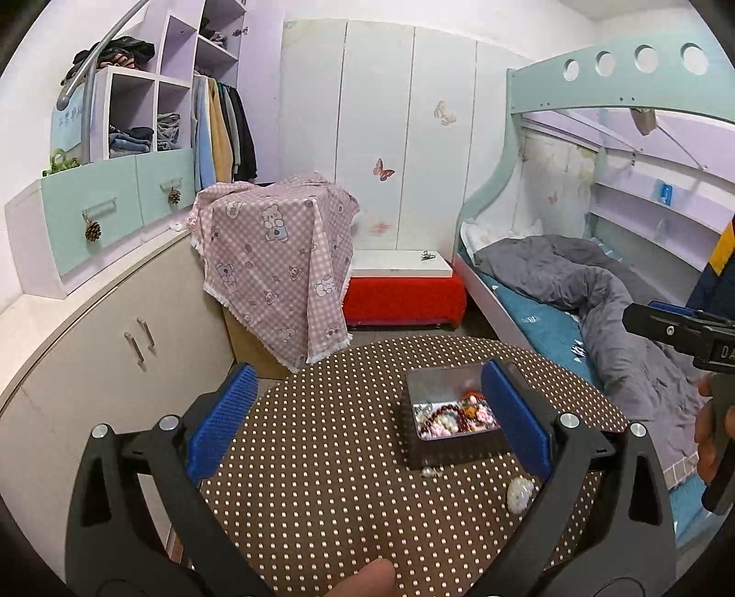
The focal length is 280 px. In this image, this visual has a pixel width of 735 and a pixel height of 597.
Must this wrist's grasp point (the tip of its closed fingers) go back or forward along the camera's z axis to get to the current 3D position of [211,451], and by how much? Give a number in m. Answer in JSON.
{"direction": "back", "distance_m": 0.066}

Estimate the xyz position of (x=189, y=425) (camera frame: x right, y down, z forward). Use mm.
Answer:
(-53, 42, 64)

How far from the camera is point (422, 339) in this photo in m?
0.457

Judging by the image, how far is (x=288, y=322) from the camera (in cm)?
104.4

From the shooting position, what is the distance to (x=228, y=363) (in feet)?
3.811

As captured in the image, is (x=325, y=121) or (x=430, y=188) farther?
(x=430, y=188)

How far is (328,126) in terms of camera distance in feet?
4.624

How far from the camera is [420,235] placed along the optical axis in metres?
1.730

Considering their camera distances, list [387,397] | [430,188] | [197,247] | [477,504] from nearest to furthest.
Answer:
1. [477,504]
2. [387,397]
3. [197,247]
4. [430,188]

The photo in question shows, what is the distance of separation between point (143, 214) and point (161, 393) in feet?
1.822

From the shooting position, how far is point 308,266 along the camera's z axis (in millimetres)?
970

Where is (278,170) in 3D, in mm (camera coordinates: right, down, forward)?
(-502, -627, 1425)

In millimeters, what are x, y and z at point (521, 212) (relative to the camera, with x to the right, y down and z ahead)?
(1023, -482, 1669)

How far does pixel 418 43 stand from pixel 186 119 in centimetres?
131.4

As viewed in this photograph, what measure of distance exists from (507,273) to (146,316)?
1470 mm

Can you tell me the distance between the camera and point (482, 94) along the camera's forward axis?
1336 millimetres

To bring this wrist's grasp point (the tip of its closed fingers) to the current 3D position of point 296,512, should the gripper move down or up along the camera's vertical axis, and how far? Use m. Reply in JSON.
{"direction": "down", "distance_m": 0.182}

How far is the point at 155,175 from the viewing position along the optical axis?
68.9cm

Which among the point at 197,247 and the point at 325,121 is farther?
the point at 325,121

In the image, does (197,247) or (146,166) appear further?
(197,247)

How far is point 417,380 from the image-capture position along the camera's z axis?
1.006 ft

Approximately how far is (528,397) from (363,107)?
5.422 feet

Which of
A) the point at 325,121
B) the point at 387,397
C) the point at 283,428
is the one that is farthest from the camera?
the point at 325,121

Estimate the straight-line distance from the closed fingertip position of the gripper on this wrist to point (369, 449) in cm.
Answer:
20.7

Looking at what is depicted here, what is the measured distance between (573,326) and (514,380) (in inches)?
47.28

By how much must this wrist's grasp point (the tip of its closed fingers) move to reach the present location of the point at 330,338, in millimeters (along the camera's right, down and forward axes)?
(-137, 159, 873)

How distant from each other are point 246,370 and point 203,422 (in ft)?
0.118
